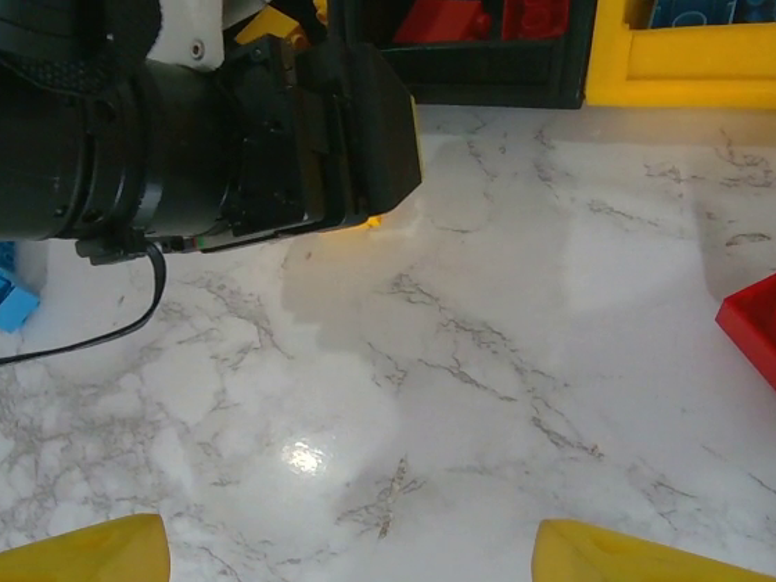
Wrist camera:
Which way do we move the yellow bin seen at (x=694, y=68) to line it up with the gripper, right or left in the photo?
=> left
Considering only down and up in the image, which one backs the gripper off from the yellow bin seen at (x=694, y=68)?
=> down
